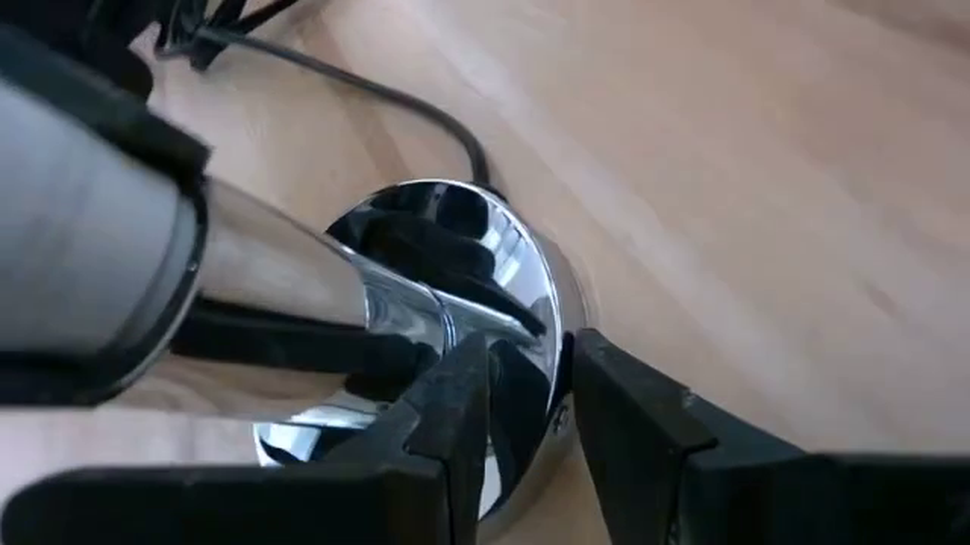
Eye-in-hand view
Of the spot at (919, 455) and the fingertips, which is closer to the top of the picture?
The fingertips.
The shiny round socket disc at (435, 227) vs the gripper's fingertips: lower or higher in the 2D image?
Higher.
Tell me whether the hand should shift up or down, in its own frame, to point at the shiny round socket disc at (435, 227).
Up.
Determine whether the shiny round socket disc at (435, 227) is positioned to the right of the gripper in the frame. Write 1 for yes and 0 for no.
0
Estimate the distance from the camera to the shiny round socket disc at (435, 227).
~12.5 cm.
